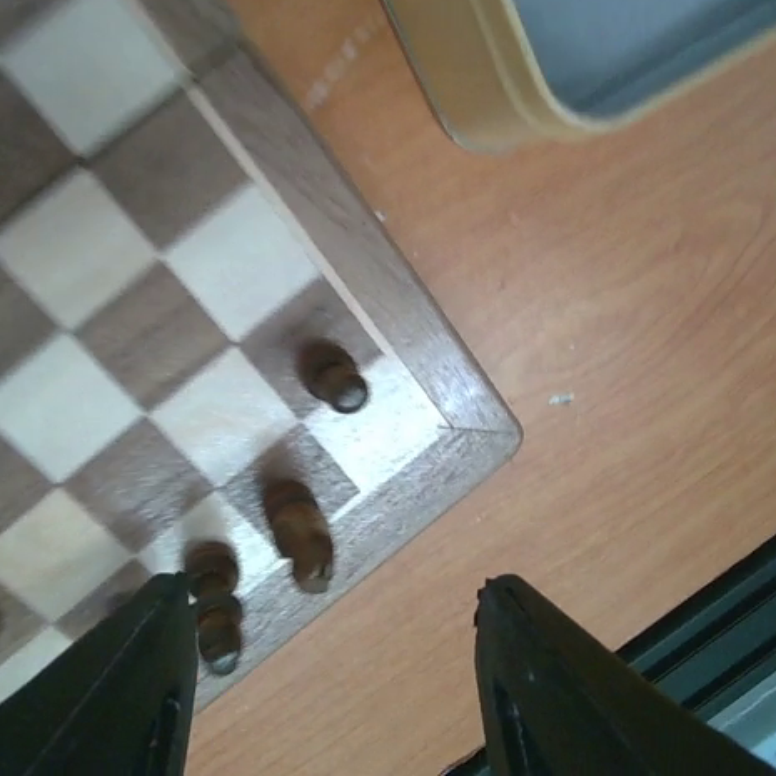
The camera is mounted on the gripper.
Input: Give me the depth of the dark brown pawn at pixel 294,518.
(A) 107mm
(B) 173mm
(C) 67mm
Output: (B)
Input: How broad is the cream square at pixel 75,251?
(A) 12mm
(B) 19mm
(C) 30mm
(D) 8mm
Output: (C)
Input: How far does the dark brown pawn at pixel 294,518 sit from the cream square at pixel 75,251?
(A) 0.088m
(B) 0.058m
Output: (A)
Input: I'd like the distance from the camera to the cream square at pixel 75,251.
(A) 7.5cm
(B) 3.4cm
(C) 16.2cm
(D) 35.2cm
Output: (C)
